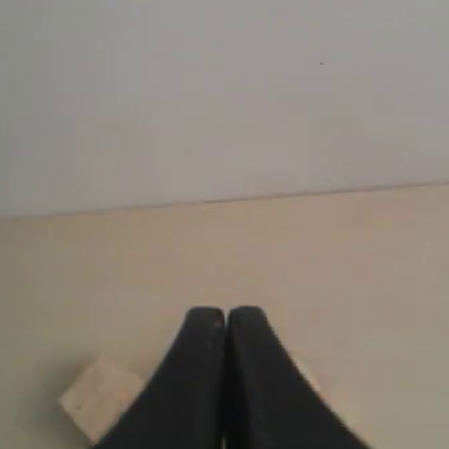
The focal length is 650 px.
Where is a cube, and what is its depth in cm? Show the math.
Position in the image: (100, 397)
Endpoints: (75, 424), (124, 367)
Size in pixels = √((124 − 75)² + (424 − 367)²) = 75 px
True size ≈ 6.6 cm
Distance from the camera = focal length × true size / size in pixels = 650 × 6.6 / 75 = 57.2 cm
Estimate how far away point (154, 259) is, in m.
0.725
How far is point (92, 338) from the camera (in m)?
0.687
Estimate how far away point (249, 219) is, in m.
0.706
